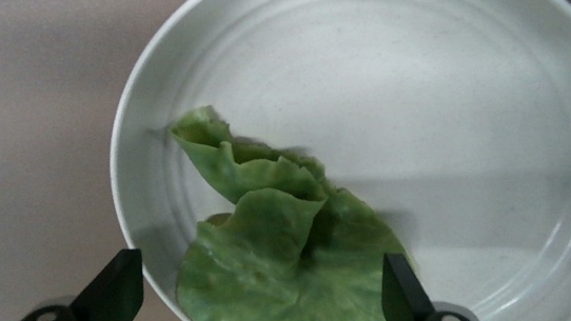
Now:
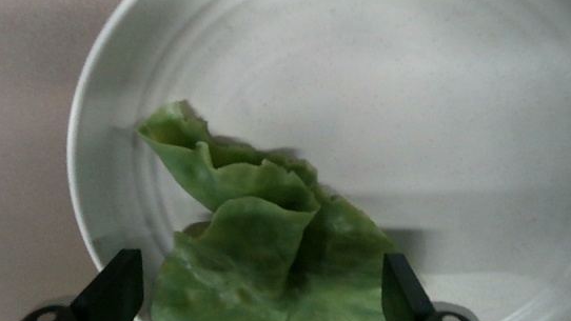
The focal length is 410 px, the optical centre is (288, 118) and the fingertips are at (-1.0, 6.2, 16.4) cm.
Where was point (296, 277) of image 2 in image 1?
[306, 262]
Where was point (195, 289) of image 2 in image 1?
[216, 273]
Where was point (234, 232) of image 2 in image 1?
[253, 219]
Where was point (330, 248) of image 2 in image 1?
[336, 234]
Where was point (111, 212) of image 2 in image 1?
[143, 204]
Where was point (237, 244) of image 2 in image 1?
[256, 231]
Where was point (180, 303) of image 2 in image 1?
[203, 285]
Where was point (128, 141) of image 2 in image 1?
[159, 141]
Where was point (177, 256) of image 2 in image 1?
[200, 244]
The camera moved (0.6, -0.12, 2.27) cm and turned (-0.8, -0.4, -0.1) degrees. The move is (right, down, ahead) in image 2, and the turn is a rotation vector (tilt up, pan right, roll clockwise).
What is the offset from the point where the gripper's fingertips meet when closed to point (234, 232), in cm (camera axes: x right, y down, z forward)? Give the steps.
In image 1: (253, 219)
Lens distortion: small
With the camera's turn undone = (253, 219) rotated by (0.8, 0.4, 0.1) degrees = (256, 213)
Parallax in x = 256 - 234 = 22 px
Pixels from centre = 256 - 288 = -32 px
Depth = (focal length * move right - pixels from centre * move ahead) / parallax = (410 * 0.6 - (-32) * 2.27) / 22 = (246 - (-72.64)) / 22 = 318.64 / 22 = 14.5 cm
Right of the camera = (x - centre x) * depth / focal length = (234 - 288) * 14.5 / 410 = -1.9 cm
Down from the camera = (y - centre y) * depth / focal length = (232 - 118) * 14.5 / 410 = 4.0 cm
From the fingertips = (right, down, depth) - fingertips = (-1.9, 4.0, 14.5) - (-1.0, 6.2, 16.4) = (-0.9, -2.2, -1.9) cm
Would closing now pinch that exact spot? no
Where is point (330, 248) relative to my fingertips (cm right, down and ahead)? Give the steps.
In image 1: (336, 234)
Lens distortion: small
With the camera's turn undone = (336, 234) rotated by (0.8, 0.4, 0.1) degrees = (339, 228)
Parallax in y = 228 - 248 = -20 px
Pixels from centre = 228 - 118 = 110 px
Depth = (focal length * move down - pixels from centre * move ahead) / parallax = (410 * (-0.12) - 110 * 2.27) / (-20) = (-49.2 - 249.7) / (-20) = -298.9 / (-20) = 14.9 cm
Right of the camera = (x - centre x) * depth / focal length = (330 - 288) * 14.9 / 410 = 1.5 cm
Down from the camera = (y - centre y) * depth / focal length = (248 - 118) * 14.9 / 410 = 4.7 cm
From the fingertips = (right, down, depth) - fingertips = (1.5, 4.7, 14.9) - (-1.0, 6.2, 16.4) = (2.5, -1.5, -1.5) cm
Would closing now pinch that exact spot? maybe
